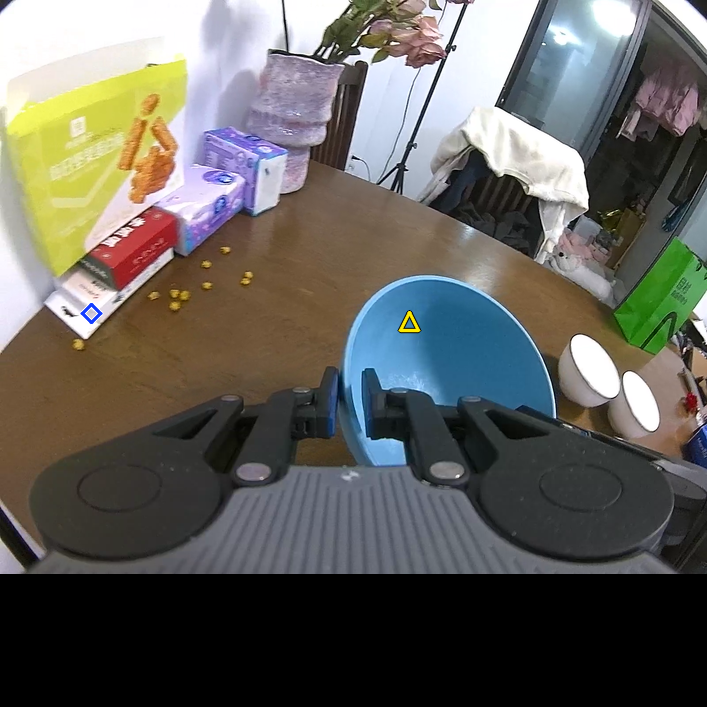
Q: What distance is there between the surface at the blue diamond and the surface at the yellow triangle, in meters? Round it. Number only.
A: 0.31
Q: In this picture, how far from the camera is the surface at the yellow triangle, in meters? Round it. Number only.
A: 0.22
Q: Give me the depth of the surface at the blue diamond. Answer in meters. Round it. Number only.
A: 0.26
